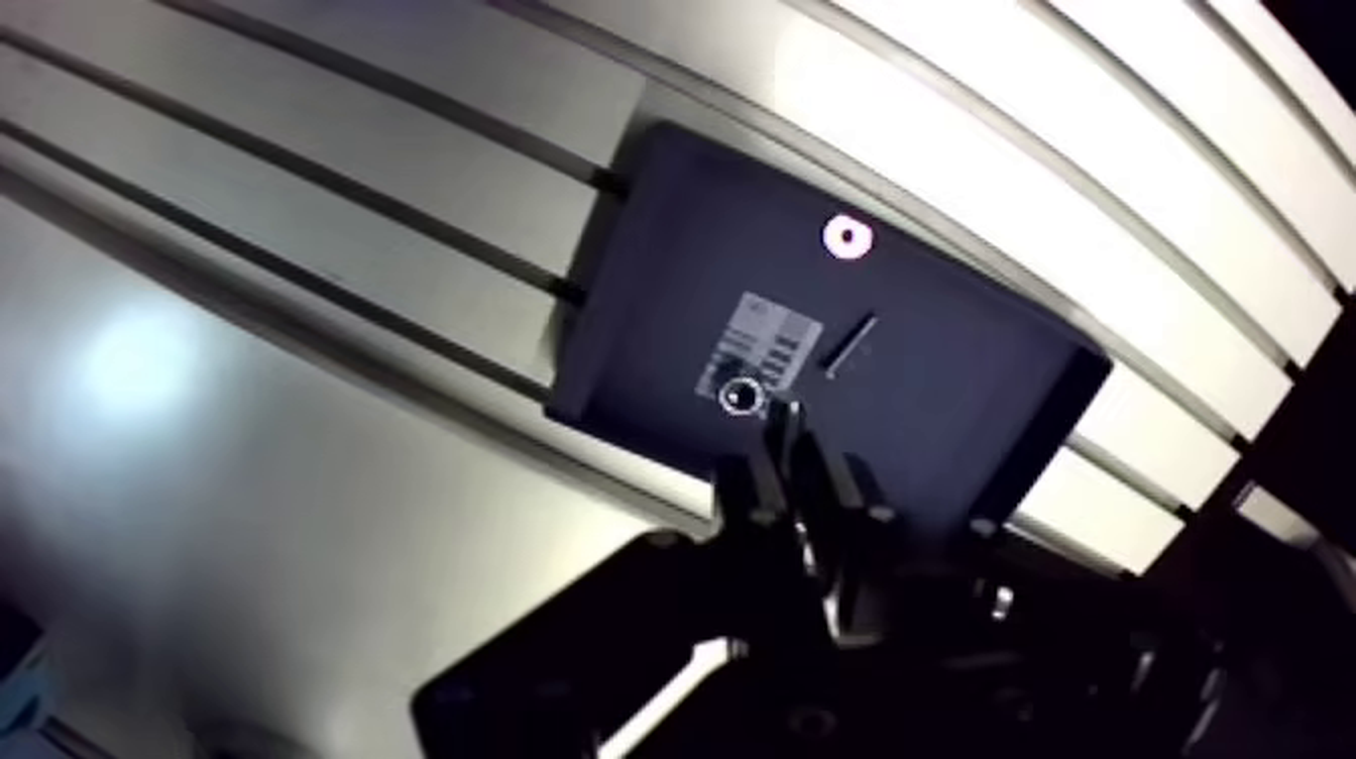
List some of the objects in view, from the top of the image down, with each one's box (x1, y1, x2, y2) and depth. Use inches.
dark blue plastic tray: [547, 125, 1110, 537], 12.6 in
white ring: [821, 214, 874, 260], 11.7 in

